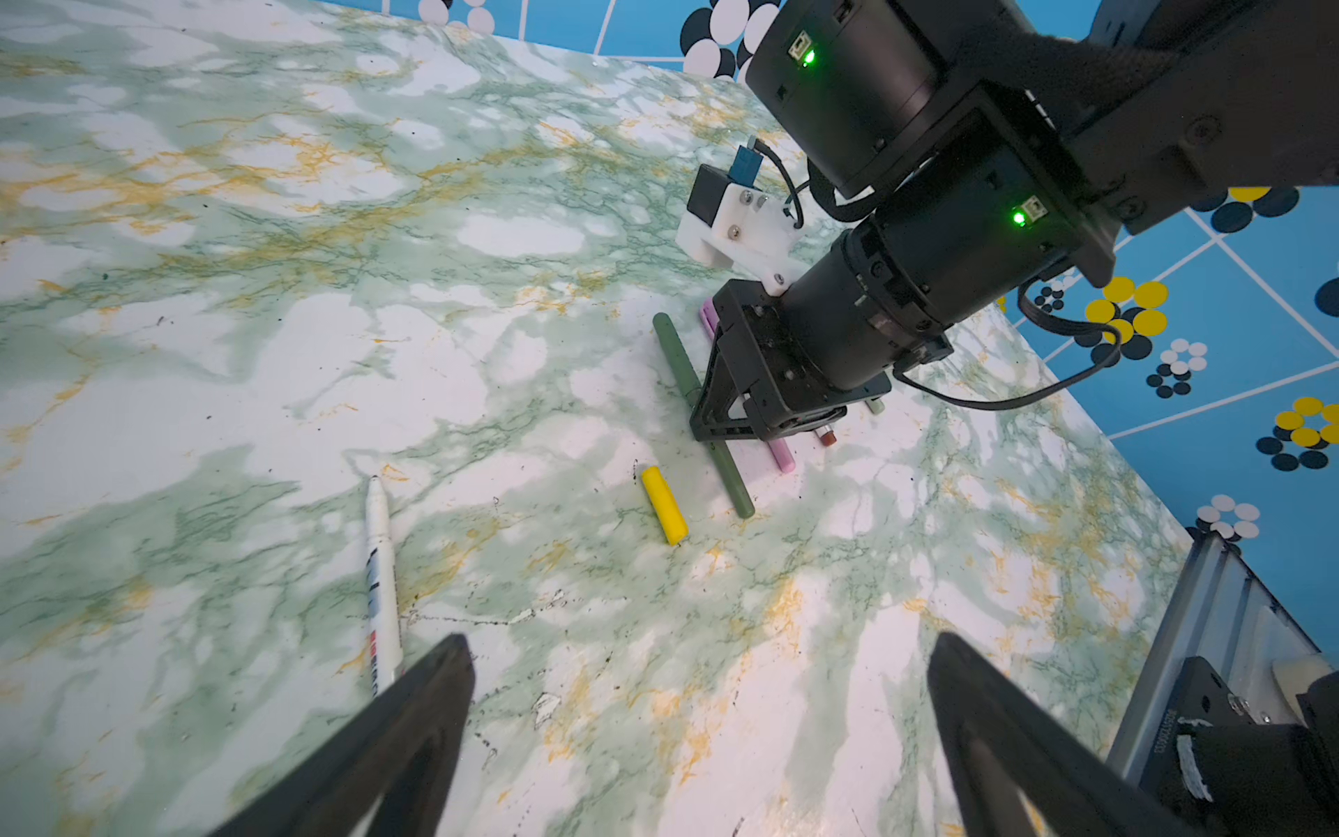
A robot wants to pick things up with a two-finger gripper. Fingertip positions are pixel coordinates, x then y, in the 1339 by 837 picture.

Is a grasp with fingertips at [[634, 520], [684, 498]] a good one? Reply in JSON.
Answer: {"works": true}

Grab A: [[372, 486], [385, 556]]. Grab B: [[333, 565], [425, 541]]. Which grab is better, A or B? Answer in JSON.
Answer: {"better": "B", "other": "too_narrow"}

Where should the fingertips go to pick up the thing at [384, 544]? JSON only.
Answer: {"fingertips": [[336, 575], [425, 553]]}

